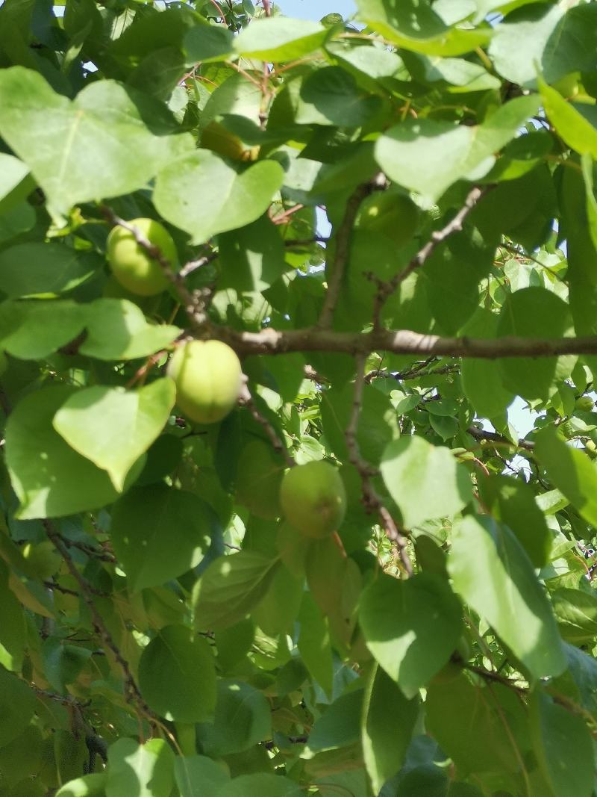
Question: What's the physical length of the thin twig near (369, 471)?
Answer: 102 millimeters

Question: What's the physical length of the green leaf near (505, 593)?
Answer: 78 millimeters

Question: The unripe fruit on branch near (205, 379) width?
Answer: 30 millimeters

Question: The unripe fruit on branch near (205, 379) is how far from the green leaf near (505, 593)?
Answer: 162 millimeters

